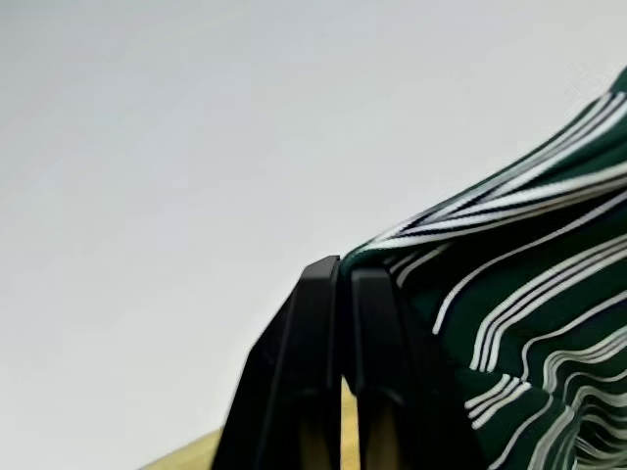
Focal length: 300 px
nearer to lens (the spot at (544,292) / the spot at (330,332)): The spot at (330,332)
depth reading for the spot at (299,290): 7 cm
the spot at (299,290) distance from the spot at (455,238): 4 cm
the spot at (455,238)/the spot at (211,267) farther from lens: The spot at (211,267)
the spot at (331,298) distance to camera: 7 cm
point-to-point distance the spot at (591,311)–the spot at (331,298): 9 cm
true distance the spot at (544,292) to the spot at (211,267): 43 cm
